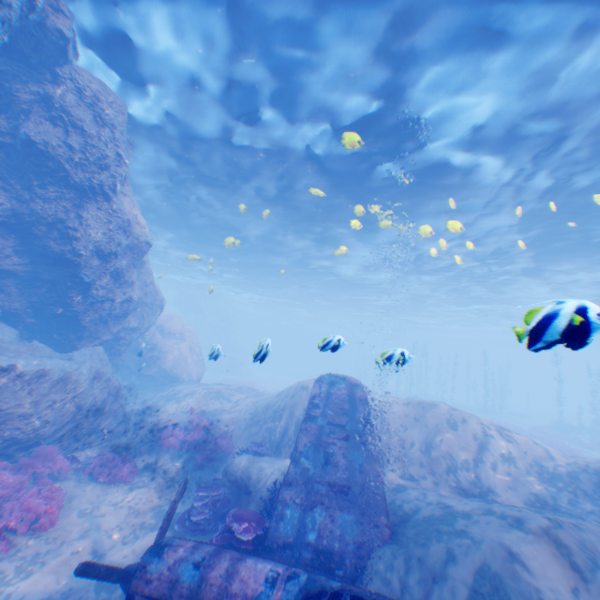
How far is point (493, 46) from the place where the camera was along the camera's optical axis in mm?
7629

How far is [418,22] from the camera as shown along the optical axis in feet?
24.0

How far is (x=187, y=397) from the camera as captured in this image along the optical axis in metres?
15.5

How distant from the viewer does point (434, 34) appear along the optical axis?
752 centimetres

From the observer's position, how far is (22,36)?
7.48 metres

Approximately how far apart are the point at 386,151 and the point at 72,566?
50.2ft

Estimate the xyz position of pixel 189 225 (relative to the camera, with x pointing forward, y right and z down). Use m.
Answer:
(22.25, -8.17, -5.53)

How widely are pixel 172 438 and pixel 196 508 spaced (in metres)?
4.38

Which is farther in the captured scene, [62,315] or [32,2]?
[62,315]

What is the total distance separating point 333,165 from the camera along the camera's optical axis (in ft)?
43.2

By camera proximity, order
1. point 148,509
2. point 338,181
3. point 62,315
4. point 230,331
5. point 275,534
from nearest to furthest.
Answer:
point 275,534, point 148,509, point 62,315, point 338,181, point 230,331

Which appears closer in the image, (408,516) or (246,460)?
(408,516)

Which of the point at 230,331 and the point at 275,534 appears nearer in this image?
the point at 275,534

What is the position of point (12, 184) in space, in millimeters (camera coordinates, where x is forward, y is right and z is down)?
(9328, -8935, -3600)

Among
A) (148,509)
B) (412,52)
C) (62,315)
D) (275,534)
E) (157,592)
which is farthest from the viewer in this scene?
(62,315)

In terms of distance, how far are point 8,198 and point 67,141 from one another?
8.48ft

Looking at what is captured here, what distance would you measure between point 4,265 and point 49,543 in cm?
840

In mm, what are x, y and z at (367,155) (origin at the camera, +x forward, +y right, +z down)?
(12242, 2735, -5911)

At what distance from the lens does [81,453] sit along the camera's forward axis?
1075cm

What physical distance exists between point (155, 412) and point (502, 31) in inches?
720

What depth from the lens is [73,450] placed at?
34.8ft

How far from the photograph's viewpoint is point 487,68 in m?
8.20

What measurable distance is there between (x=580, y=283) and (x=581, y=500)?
77.6ft
